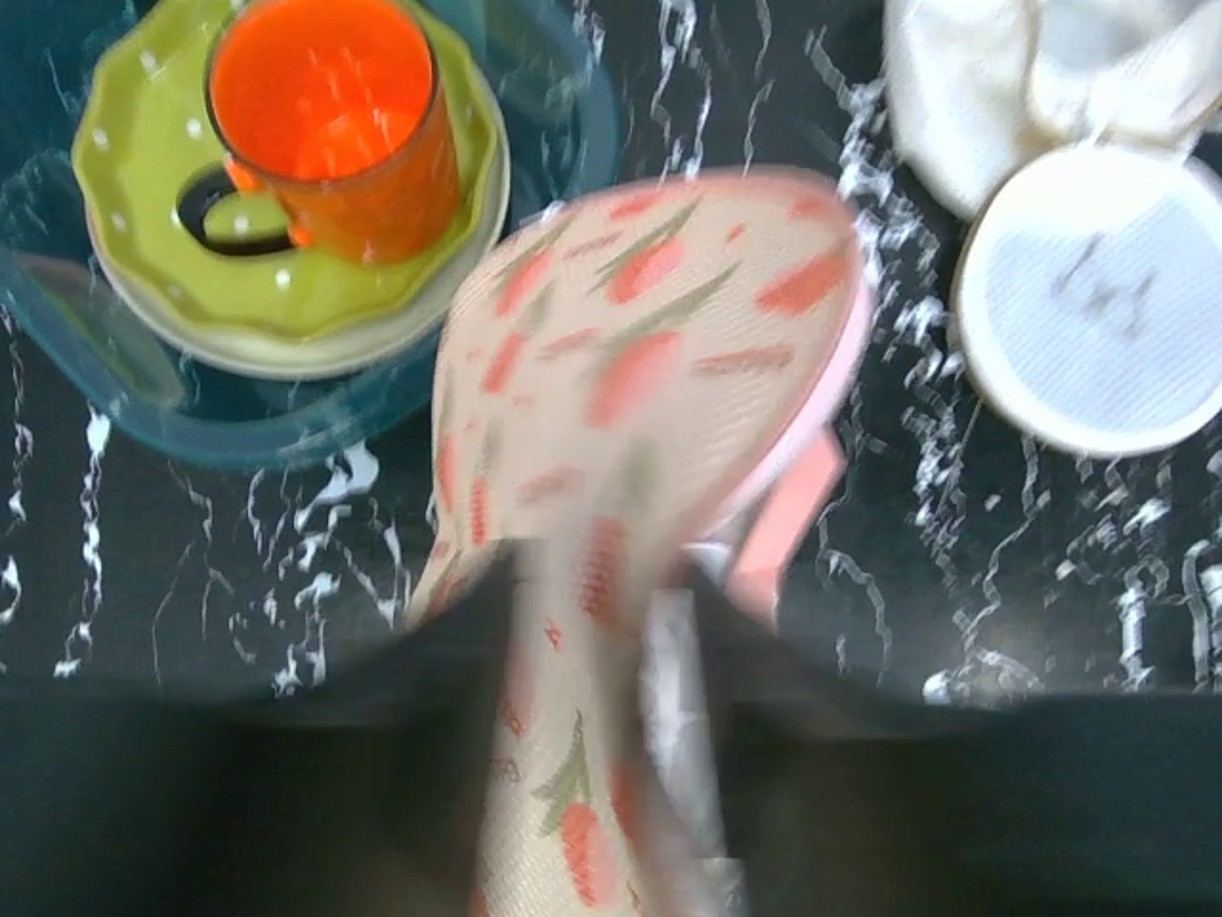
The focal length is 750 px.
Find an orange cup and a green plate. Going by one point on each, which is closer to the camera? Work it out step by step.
Orange cup: at (329, 119), depth ≈ 29.0 cm
Green plate: at (144, 182), depth ≈ 35.7 cm
Comparison: 29.0 < 35.7
Closer: orange cup
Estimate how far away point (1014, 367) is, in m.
0.376
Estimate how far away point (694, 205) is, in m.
0.189
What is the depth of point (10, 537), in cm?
35.9
